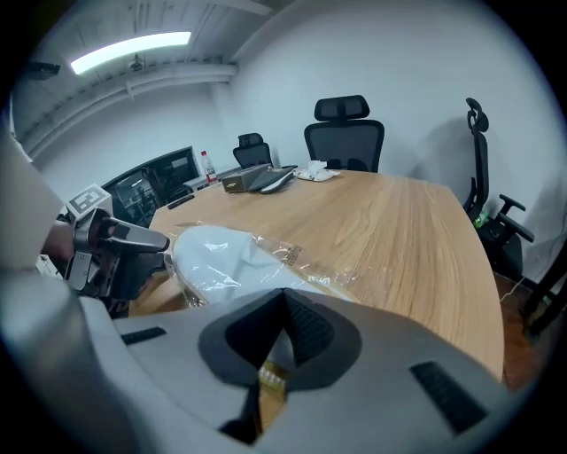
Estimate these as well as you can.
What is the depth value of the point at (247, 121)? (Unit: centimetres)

180.4

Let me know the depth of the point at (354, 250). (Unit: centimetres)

17.2

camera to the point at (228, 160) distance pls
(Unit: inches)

99.2

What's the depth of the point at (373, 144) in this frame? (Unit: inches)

27.6

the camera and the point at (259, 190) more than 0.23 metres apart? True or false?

True.

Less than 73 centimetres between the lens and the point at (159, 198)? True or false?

False.

